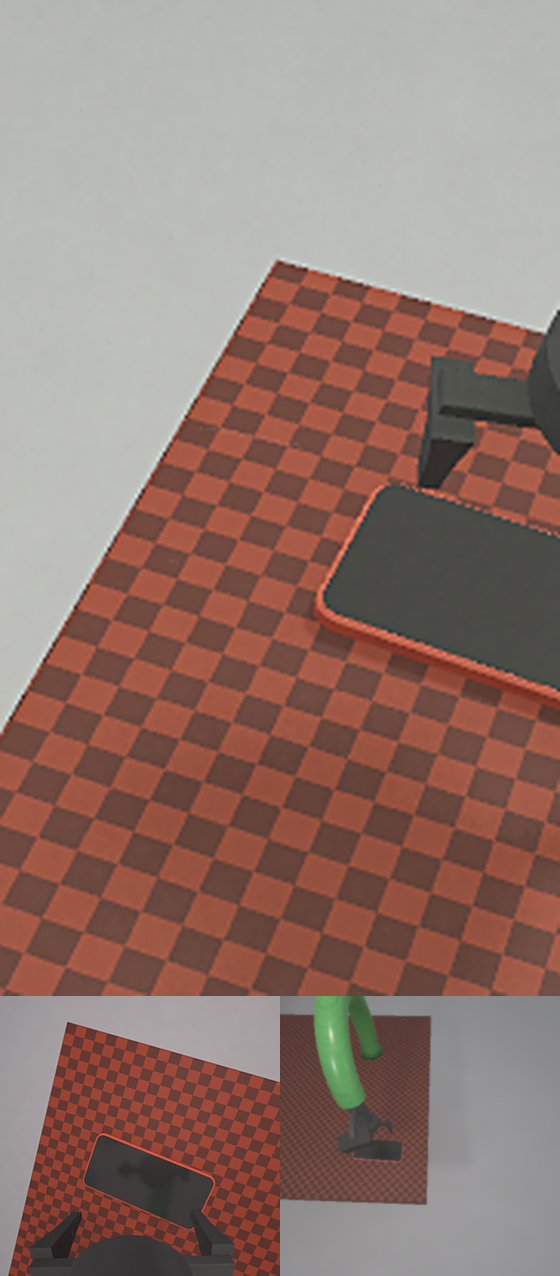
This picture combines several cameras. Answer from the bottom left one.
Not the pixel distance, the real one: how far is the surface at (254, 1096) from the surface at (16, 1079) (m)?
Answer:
Roughly 1.245 m
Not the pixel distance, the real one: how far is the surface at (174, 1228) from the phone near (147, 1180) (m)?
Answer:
Roughly 0.074 m
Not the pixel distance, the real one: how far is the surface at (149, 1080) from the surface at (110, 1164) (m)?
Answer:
Roughly 0.113 m
